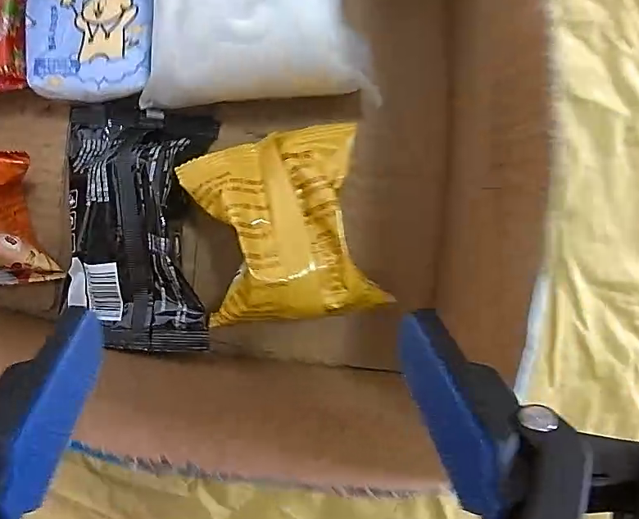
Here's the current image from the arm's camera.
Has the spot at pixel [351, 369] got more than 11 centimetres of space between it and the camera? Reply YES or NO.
YES
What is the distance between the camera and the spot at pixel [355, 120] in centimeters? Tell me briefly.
The spot at pixel [355, 120] has a depth from the camera of 22.9 centimetres.
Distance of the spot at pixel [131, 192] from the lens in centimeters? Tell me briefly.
Along the camera's viewing axis, the spot at pixel [131, 192] is 21.6 centimetres out.
